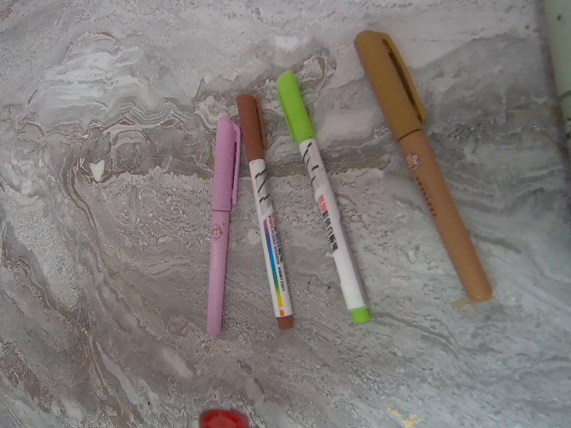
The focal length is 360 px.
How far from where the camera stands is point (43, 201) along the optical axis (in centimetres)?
35.3

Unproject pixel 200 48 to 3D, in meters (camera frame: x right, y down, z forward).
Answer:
(-0.064, -0.113, 0.271)

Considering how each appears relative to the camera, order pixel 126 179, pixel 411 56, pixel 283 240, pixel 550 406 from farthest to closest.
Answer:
pixel 126 179 → pixel 283 240 → pixel 411 56 → pixel 550 406

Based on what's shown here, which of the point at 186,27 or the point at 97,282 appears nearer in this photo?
the point at 186,27

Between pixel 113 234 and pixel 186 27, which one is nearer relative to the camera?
pixel 186 27

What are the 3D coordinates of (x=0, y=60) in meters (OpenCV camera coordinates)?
(-0.352, -0.178, 0.408)

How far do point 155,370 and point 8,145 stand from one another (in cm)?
32.2

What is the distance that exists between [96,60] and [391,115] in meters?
0.273

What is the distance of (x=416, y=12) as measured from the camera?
0.210 meters

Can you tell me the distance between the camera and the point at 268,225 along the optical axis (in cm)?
22.7

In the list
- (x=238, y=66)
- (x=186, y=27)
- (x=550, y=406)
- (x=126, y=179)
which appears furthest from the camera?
(x=126, y=179)

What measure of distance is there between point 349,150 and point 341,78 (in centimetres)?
3.9

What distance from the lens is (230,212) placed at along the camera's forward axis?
24.7 centimetres

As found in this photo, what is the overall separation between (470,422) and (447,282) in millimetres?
63

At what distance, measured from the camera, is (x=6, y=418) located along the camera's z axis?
0.371m

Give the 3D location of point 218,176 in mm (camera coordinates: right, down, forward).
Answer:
(-46, -23, 244)

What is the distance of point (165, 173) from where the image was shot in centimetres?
27.9

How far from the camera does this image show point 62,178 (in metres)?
0.340

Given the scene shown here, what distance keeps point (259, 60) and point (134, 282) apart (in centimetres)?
18.7

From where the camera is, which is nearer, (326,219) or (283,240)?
(326,219)

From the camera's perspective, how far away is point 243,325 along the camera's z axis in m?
0.241

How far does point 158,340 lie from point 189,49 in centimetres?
21.2

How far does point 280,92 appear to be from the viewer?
9.04 inches
